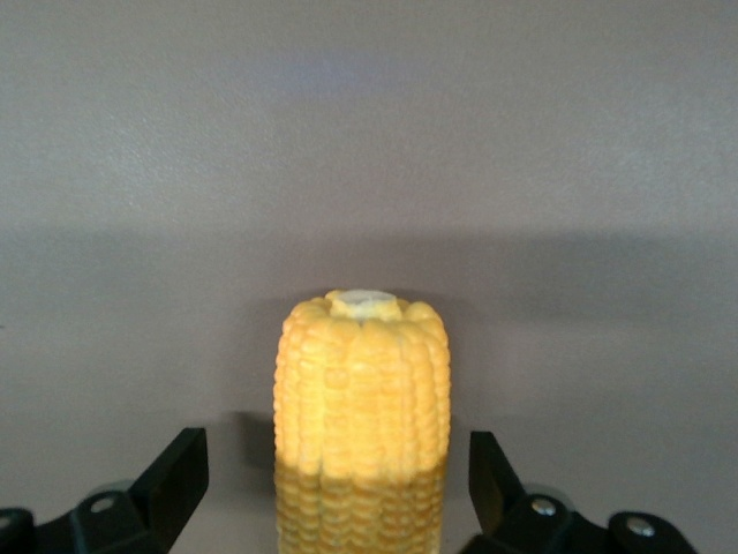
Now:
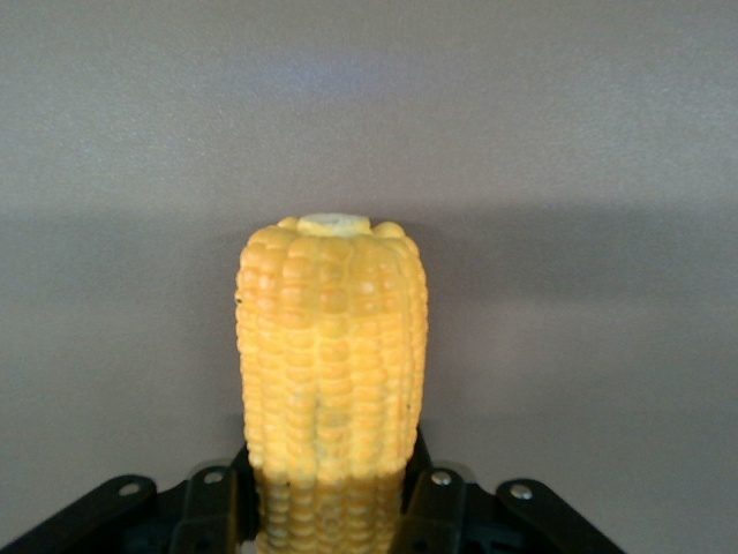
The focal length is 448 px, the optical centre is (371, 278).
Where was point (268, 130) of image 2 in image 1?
[335, 211]
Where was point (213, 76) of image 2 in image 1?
[287, 161]
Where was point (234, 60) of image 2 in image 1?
[307, 147]
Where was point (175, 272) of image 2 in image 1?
[241, 337]
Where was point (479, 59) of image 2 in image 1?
[531, 152]
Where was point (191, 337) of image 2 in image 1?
[253, 397]
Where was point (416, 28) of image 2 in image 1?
[475, 123]
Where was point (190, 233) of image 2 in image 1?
[258, 301]
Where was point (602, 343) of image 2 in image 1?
[641, 412]
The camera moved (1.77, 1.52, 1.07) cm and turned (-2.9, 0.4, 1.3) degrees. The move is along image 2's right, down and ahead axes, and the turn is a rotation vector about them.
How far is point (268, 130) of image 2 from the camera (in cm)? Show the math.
Same point in image 1: (335, 211)
Lens distortion: small
Corrected for the turn = (335, 211) rotated by (2.9, -0.4, -1.3) degrees = (330, 188)
Parallax in x = 330 - 268 = 62 px
Pixels from centre = 330 - 371 = -41 px
Depth = (focal length * move right - pixels from centre * move ahead) / parallax = (448 * 1.77 - (-41) * 1.07) / 62 = (792.96 - (-43.87)) / 62 = 836.83 / 62 = 13.5 cm
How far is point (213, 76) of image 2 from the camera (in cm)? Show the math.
Same point in image 1: (287, 161)
Lens distortion: small
Corrected for the turn = (287, 161) rotated by (2.9, -0.4, -1.3) degrees = (280, 138)
Parallax in x = 280 - 213 = 67 px
Pixels from centre = 280 - 371 = -91 px
Depth = (focal length * move right - pixels from centre * move ahead) / parallax = (448 * 1.77 - (-91) * 1.07) / 67 = (792.96 - (-97.37)) / 67 = 890.33 / 67 = 13.3 cm
